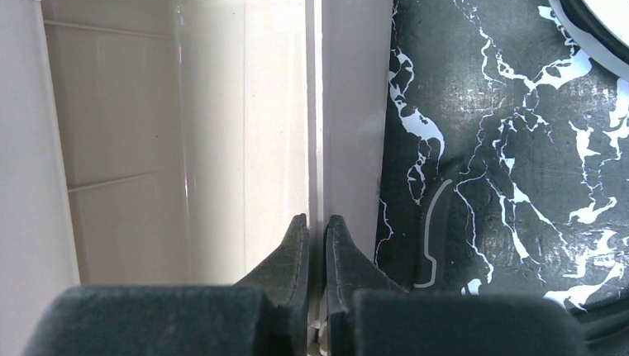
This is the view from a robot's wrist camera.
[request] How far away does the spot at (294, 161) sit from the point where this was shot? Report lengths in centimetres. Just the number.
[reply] 25.2
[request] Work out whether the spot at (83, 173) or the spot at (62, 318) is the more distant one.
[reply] spot at (83, 173)
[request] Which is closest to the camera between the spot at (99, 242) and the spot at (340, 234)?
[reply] spot at (340, 234)
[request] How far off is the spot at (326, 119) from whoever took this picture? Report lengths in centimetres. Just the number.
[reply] 12.4
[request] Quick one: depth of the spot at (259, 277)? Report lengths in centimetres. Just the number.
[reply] 8.4
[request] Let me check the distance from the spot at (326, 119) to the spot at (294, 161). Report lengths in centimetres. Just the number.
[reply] 13.0
